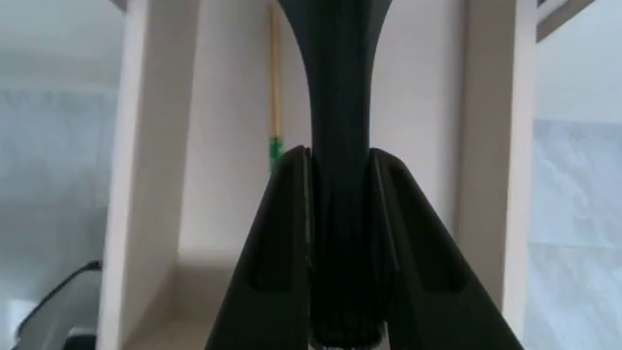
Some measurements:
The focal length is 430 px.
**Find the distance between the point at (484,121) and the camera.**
0.410 m.

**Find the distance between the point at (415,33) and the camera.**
0.495 m.

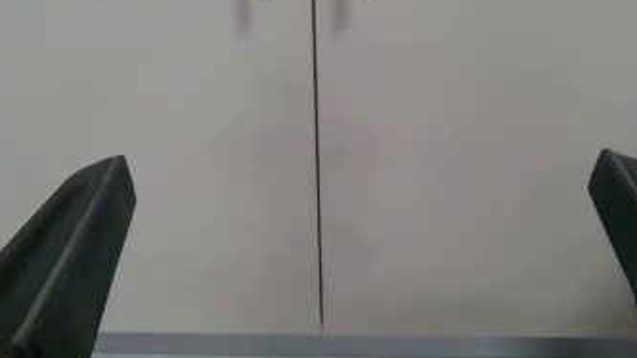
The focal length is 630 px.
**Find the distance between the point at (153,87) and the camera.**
0.572 m.

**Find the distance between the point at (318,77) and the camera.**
0.563 m.

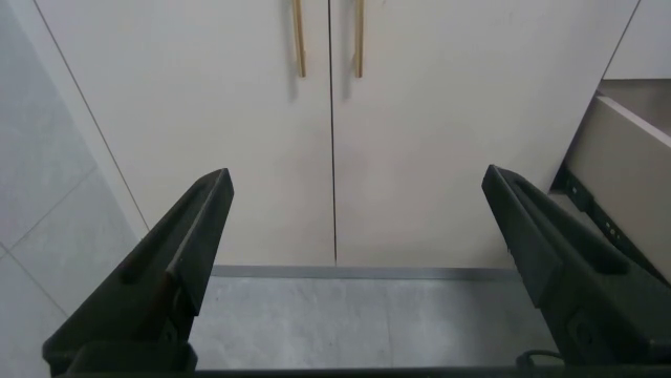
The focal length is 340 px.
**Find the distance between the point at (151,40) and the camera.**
0.480 m.

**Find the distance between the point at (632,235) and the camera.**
0.470 m.

